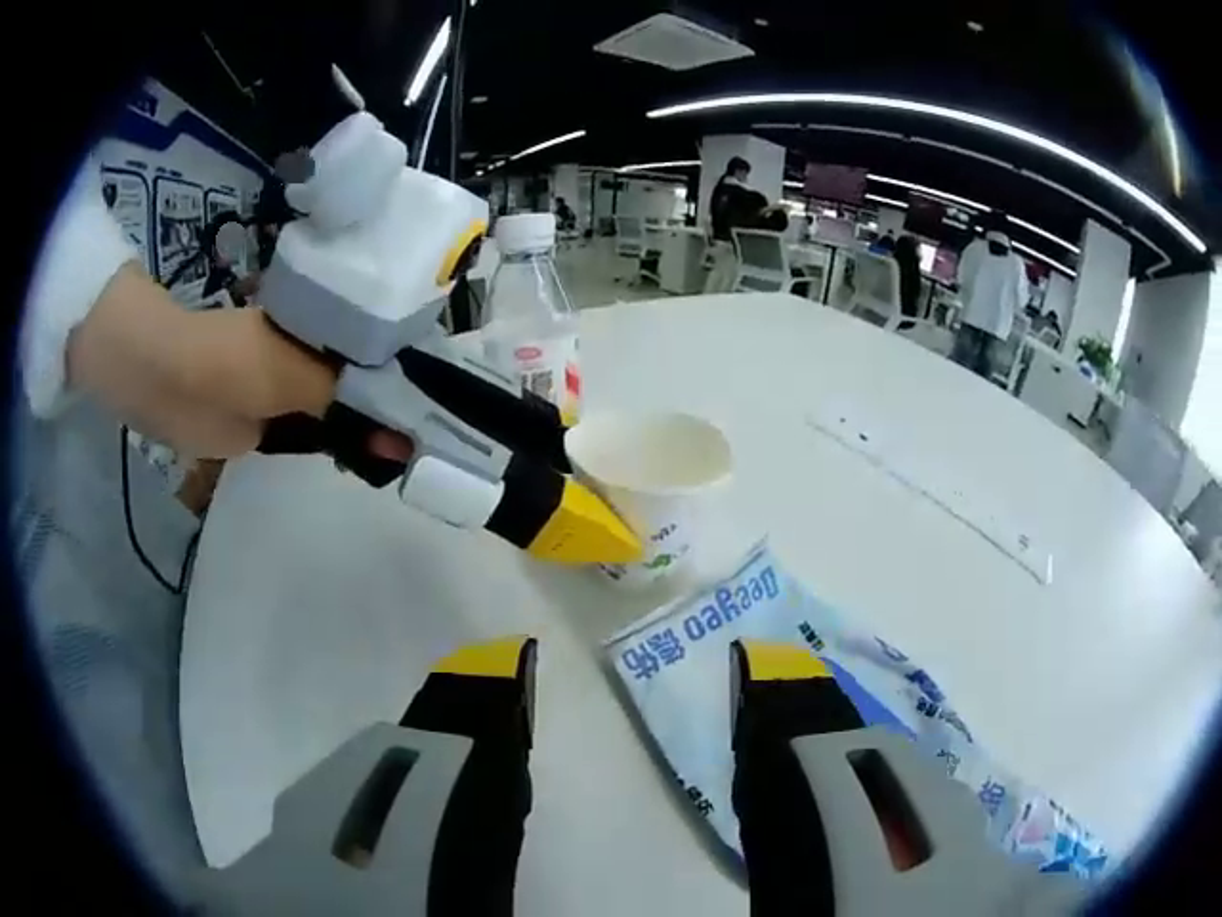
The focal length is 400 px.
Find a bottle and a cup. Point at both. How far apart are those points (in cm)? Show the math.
Bottle: at (527, 333), depth: about 19.8 cm
Cup: at (659, 467), depth: about 19.0 cm
Gap in the image plane: about 9.7 cm
Depth gap = 19.8 - 19.0 = 0.8 cm
Straight-line distance = sqrt(gap in the image plane^2 + depth gap^2) = sqrt(9.7^2 + 0.8^2) = 9.7 cm
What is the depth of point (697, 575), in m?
0.22
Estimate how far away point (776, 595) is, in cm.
18.9
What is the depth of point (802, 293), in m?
2.64
